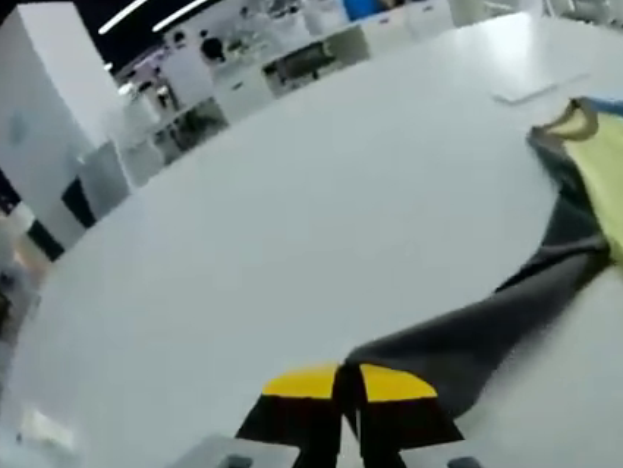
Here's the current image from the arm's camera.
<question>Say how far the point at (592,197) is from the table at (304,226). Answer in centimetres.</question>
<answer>34 centimetres</answer>
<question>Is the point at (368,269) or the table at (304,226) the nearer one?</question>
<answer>the point at (368,269)</answer>
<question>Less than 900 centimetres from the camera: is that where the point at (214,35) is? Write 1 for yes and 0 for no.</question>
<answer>1</answer>
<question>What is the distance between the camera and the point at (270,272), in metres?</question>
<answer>0.36 metres</answer>
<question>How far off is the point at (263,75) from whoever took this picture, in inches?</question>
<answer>80 inches</answer>
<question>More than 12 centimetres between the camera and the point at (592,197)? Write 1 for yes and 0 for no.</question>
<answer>1</answer>
